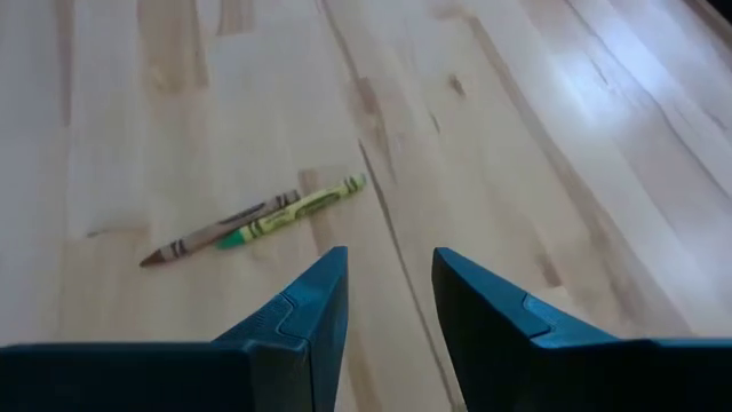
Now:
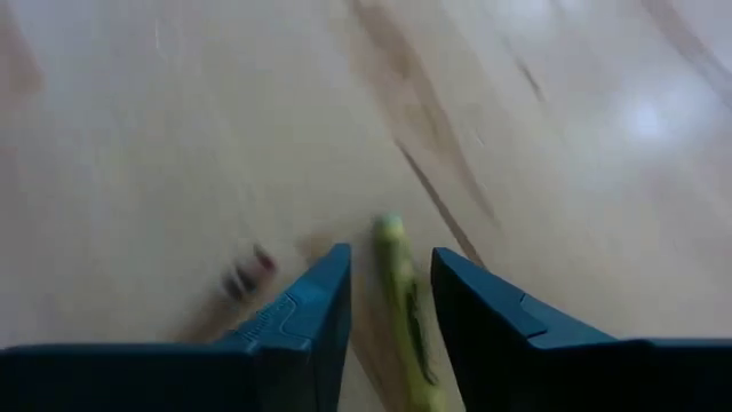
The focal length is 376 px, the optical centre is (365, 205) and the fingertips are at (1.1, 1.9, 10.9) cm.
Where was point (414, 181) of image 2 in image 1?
[363, 161]
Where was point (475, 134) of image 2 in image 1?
[398, 145]
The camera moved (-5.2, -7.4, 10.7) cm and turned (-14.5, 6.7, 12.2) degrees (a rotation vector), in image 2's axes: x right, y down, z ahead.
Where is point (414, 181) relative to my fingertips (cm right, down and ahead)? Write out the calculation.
Match in image 1: (363, 161)
Lens distortion: small
Corrected for the turn = (363, 161) rotated by (14.5, -6.7, -12.2) degrees = (297, 66)
Shift in x = 297 - 414 = -117 px
Pixels from centre = 297 - 365 = -68 px
Depth = (focal length * move right - pixels from centre * move ahead) / shift = (376 * (-5.2) - (-68) * 10.7) / (-117) = (-1955.2 - (-727.6)) / (-117) = -1227.6 / (-117) = 10.5 cm
Right of the camera = (x - centre x) * depth / focal length = (414 - 365) * 10.5 / 376 = 1.4 cm
Down from the camera = (y - centre y) * depth / focal length = (181 - 205) * 10.5 / 376 = -0.7 cm
Offset = (right, down, depth) - fingertips = (1.4, -0.7, 10.5) - (1.1, 1.9, 10.9) = (0.3, -2.6, -0.4) cm
Would the fingertips close on that exact spot? no
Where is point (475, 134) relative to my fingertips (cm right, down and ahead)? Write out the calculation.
Match in image 1: (398, 145)
Lens distortion: small
Corrected for the turn = (398, 145) rotated by (14.5, -6.7, -12.2) degrees = (330, 40)
Shift in x = 330 - 475 = -145 px
Pixels from centre = 330 - 365 = -35 px
Depth = (focal length * move right - pixels from centre * move ahead) / shift = (376 * (-5.2) - (-35) * 10.7) / (-145) = (-1955.2 - (-374.5)) / (-145) = -1580.7 / (-145) = 10.9 cm
Right of the camera = (x - centre x) * depth / focal length = (475 - 365) * 10.9 / 376 = 3.2 cm
Down from the camera = (y - centre y) * depth / focal length = (134 - 205) * 10.9 / 376 = -2.1 cm
Offset = (right, down, depth) - fingertips = (3.2, -2.1, 10.9) - (1.1, 1.9, 10.9) = (2.1, -4.0, 0.0) cm
Would the fingertips close on that exact spot? no
